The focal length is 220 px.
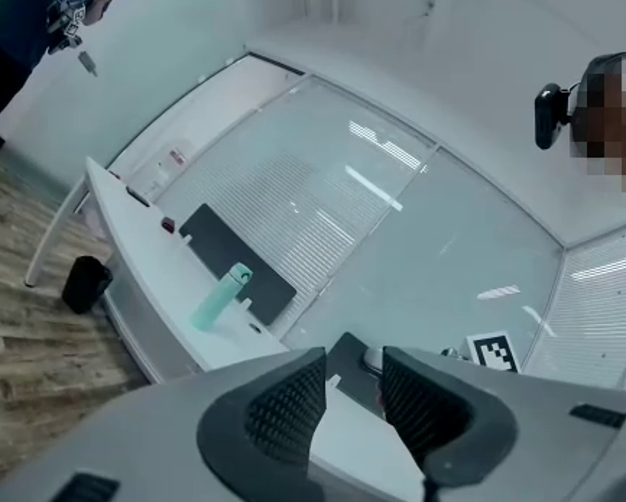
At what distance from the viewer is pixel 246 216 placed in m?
1.314

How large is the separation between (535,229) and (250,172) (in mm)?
2060

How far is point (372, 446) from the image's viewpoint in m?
0.588

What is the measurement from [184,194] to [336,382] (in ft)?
4.840

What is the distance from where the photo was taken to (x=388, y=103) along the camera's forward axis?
1444 mm

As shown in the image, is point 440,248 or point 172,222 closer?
point 440,248

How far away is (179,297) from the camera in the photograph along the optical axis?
701 mm

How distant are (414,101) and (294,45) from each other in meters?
1.507

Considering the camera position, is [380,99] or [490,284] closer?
[490,284]

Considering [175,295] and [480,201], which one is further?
[480,201]

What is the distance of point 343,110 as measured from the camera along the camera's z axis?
4.917ft

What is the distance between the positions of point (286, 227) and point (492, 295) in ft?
4.237

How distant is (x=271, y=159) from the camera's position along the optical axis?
141.5 cm

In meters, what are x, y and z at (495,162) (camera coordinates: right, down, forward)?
(1.337, -0.671, 1.203)

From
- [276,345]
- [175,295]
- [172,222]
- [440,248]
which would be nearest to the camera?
[175,295]

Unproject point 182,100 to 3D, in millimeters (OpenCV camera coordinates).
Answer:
(-1529, -1637, 2049)

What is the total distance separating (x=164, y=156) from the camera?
223.7 cm

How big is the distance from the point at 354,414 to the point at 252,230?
107.1 centimetres

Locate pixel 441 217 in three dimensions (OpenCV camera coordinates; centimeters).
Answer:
(78.5, -20.6, 118.0)

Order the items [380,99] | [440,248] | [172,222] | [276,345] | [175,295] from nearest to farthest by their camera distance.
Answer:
[175,295] < [276,345] < [440,248] < [172,222] < [380,99]

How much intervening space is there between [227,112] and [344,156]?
5.432 feet

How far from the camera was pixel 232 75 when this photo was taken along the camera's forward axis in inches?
81.16

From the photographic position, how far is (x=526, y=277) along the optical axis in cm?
100.0
